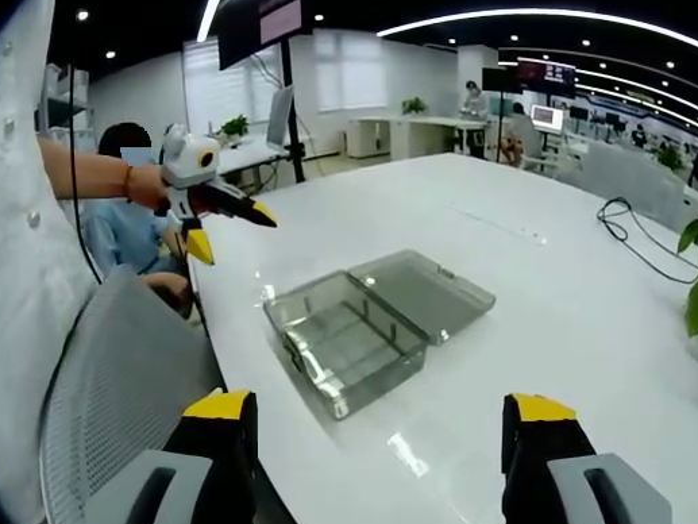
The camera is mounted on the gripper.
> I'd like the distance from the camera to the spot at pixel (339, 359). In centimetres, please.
30.1 centimetres
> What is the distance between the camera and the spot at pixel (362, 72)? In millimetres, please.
4775 millimetres
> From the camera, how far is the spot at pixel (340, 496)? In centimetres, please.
17.3 centimetres
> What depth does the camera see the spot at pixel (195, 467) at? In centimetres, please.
7.7 centimetres
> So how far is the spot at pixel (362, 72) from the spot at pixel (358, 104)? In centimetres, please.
71.9 centimetres
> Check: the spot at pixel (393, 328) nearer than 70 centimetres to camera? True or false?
True
